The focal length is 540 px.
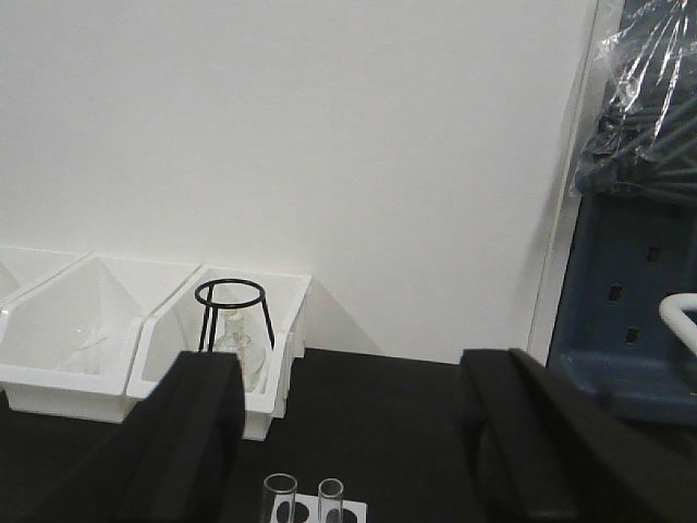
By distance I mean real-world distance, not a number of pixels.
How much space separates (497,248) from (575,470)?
2.191 feet

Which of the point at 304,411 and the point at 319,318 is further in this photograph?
the point at 319,318

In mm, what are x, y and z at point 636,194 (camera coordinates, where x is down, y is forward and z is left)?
(-54, 596, -317)

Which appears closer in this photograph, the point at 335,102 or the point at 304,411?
the point at 304,411

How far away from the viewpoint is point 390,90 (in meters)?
0.67

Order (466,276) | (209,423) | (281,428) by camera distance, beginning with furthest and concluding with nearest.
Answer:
(466,276) → (281,428) → (209,423)

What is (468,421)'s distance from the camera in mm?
97

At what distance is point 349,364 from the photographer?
2.468 feet

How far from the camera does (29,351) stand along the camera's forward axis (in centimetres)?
62.3

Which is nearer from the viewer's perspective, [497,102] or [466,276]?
[497,102]

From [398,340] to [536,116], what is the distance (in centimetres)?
35.4

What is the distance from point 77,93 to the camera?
2.319 feet

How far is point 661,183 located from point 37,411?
0.73m

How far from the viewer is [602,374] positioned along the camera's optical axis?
26.75 inches

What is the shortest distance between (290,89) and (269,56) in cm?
4.7

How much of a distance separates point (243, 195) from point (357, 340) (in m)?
0.26

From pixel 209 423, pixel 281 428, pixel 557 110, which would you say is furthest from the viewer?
pixel 557 110

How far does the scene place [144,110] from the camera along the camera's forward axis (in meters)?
0.71

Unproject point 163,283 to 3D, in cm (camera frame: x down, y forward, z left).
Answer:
(5.7, 76.1, 25.7)

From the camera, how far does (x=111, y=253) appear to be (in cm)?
77.1

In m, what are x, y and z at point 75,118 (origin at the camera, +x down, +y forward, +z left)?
(-0.165, 0.717, 0.357)

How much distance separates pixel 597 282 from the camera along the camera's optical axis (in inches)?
27.26

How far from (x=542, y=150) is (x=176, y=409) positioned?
66.8 cm
